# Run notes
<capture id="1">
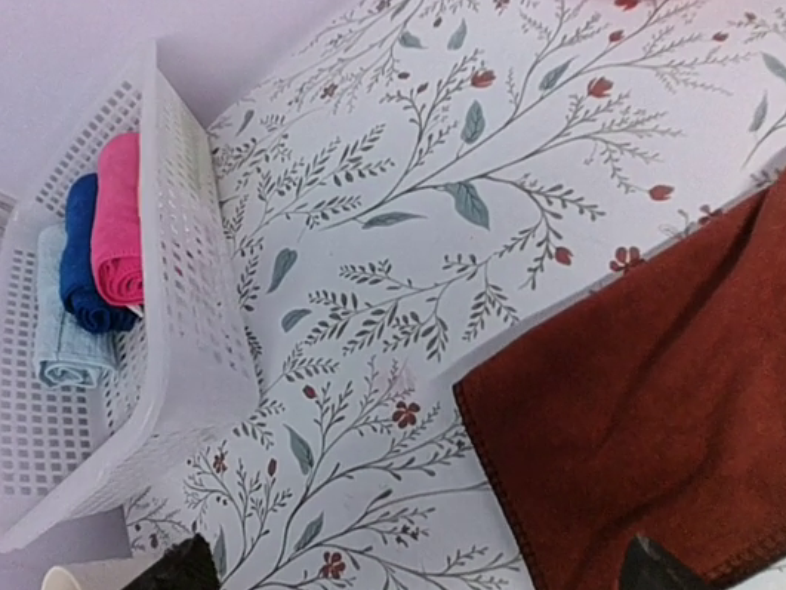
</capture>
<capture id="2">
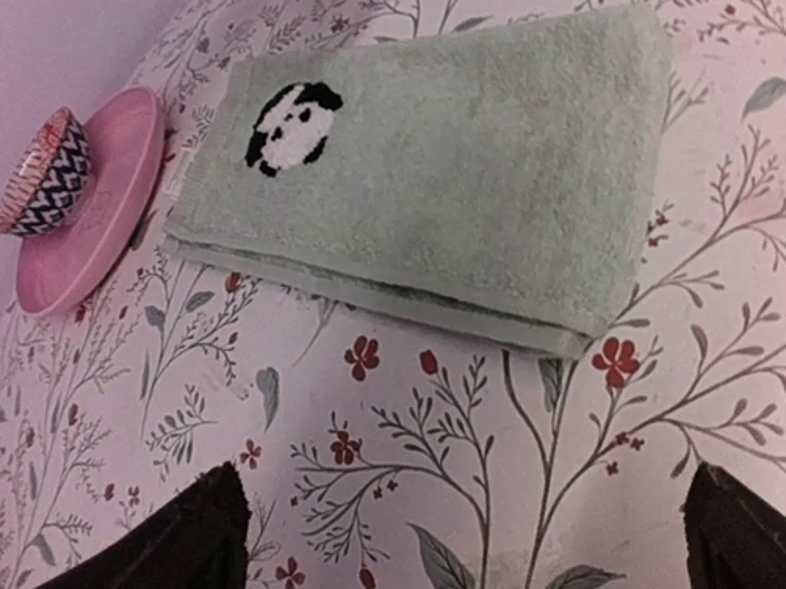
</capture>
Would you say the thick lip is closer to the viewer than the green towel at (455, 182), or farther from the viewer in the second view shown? Farther.
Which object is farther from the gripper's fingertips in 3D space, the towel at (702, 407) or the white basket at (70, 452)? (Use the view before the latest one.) The white basket.
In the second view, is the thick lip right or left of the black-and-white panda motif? Left.
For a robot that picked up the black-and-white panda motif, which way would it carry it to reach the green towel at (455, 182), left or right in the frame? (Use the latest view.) Right.
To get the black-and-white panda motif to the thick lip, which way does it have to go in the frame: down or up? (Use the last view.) Down.
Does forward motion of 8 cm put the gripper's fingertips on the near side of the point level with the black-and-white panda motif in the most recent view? Yes.
